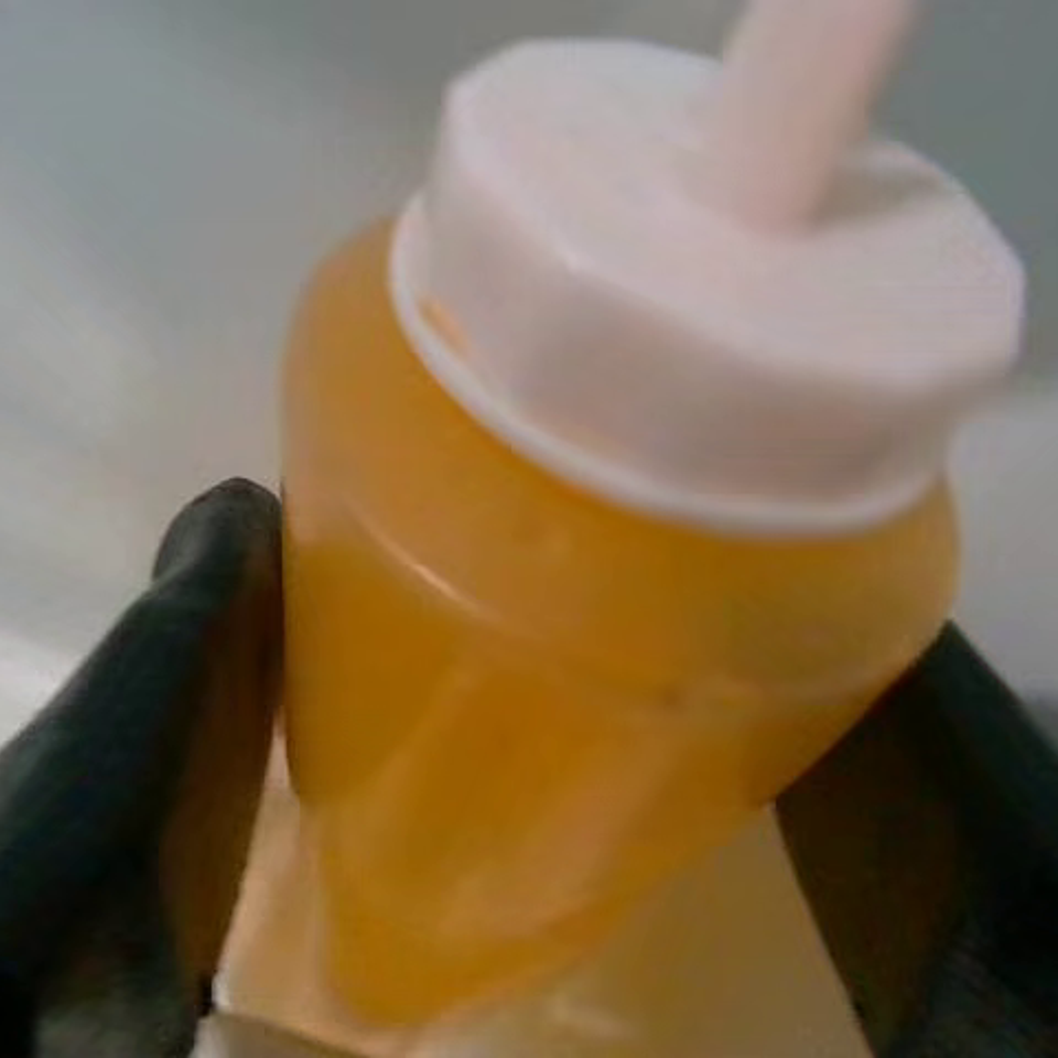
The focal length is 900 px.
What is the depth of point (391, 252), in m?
0.067
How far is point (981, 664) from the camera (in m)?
0.066
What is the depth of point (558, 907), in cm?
7.7
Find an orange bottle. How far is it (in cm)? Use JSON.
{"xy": [649, 497], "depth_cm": 5.9}
